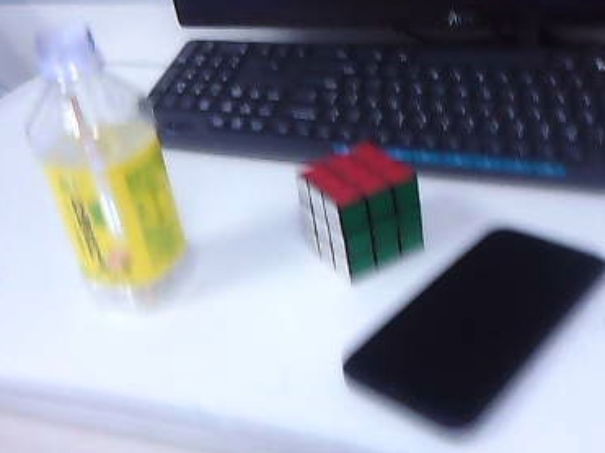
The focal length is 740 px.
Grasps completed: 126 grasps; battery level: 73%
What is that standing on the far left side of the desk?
It's a clear plastic bottle with a yellow label.
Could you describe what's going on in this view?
A white desk holds a bottle with a yellow label, a puzzle cube showing red, green and white faces, and a black phone. A black keyboard sits behind them, with the bottom of a dark screen at the top. The picture is a bit blurry.
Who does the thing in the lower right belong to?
I can't tell from the photo.
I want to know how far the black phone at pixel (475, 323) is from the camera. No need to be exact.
Maybe 40 cm.
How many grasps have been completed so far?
126 grasps have been completed so far.
